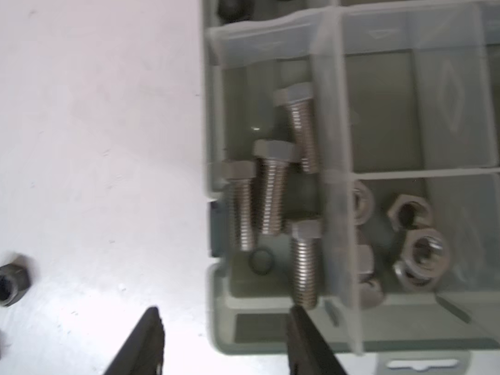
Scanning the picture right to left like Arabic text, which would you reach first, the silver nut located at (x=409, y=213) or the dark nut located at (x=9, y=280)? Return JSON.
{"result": "the silver nut"}
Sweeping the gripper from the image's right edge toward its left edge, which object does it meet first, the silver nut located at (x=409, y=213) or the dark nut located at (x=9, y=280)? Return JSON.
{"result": "the silver nut"}
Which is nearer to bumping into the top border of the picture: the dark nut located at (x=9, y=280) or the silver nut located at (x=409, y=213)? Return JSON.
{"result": "the silver nut"}
